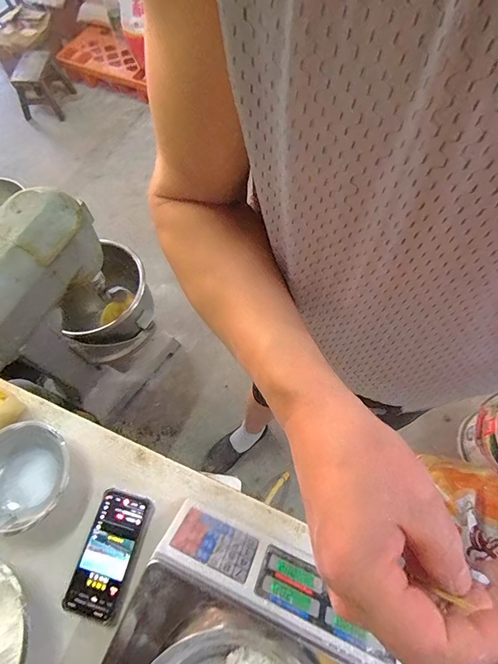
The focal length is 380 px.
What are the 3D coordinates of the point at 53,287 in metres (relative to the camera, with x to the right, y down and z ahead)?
(-0.481, -0.111, 0.929)

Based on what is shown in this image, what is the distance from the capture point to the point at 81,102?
2.361 meters

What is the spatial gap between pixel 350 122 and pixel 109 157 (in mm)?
2373

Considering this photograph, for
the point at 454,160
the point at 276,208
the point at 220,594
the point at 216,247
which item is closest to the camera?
the point at 454,160

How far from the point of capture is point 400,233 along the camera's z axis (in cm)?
21.8

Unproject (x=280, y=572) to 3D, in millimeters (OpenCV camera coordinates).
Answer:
(43, 330, 531)

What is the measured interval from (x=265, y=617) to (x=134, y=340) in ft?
3.158

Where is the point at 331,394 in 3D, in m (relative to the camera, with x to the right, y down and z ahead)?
(0.049, 0.037, 0.230)

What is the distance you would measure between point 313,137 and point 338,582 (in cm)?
22.3

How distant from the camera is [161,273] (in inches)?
69.63

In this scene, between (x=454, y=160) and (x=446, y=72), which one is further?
(x=454, y=160)

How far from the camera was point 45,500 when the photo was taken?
2.046ft

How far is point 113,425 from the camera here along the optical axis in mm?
1402

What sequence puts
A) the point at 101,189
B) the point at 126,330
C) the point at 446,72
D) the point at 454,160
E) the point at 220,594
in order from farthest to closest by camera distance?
1. the point at 101,189
2. the point at 126,330
3. the point at 220,594
4. the point at 454,160
5. the point at 446,72

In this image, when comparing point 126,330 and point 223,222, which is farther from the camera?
point 126,330

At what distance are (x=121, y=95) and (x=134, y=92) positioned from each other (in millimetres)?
83

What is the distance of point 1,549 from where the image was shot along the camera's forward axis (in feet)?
1.964

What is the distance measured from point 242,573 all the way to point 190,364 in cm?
114.6

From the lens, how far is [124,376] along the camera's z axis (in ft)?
4.669

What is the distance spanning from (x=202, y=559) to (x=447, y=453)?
1259mm

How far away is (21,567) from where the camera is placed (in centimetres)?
59.1

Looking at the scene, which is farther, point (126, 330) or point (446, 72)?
point (126, 330)

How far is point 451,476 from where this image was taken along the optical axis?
0.980ft
